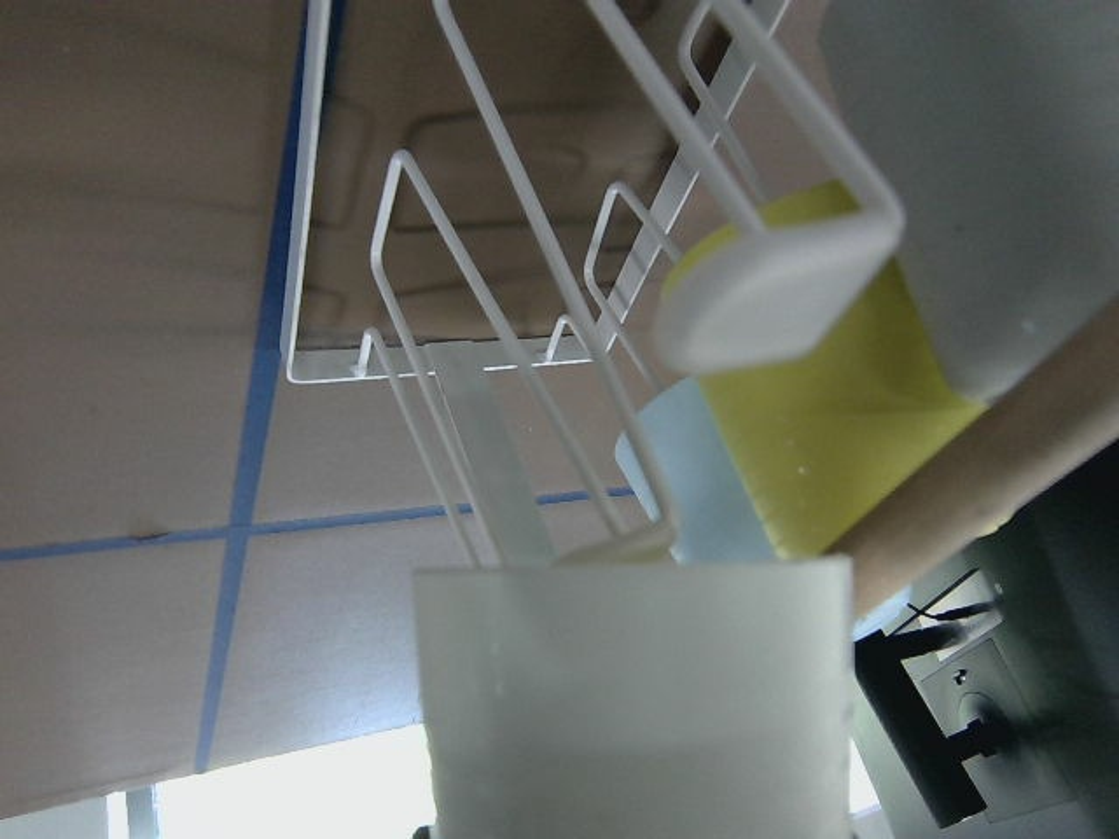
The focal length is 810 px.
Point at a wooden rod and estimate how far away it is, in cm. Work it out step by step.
Position in the image: (1058, 415)
Edge pixels: (965, 430), (1026, 500)
Size in pixels = √((1026 - 965)² + (500 - 430)²) = 93 px
Physical size ≈ 1.3 cm
Distance from the camera = focal length · physical size / size in pixels = 810 · 1.3 / 93 = 11.3 cm
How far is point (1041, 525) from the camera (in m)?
0.572
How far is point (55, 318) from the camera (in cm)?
25.2
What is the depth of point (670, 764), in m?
0.086
